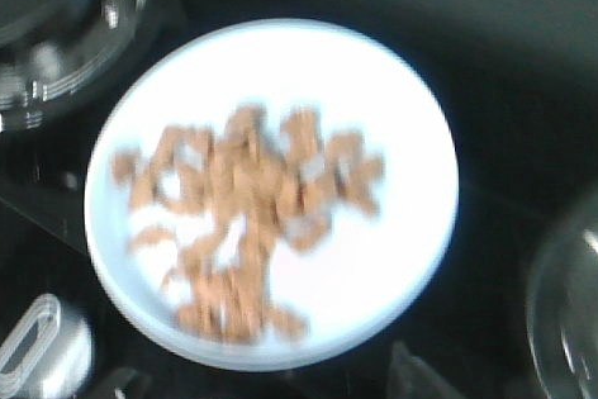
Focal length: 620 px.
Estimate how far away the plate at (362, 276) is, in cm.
31.3
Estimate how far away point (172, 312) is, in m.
0.31
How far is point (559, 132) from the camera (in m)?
0.31
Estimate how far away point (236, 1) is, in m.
0.37
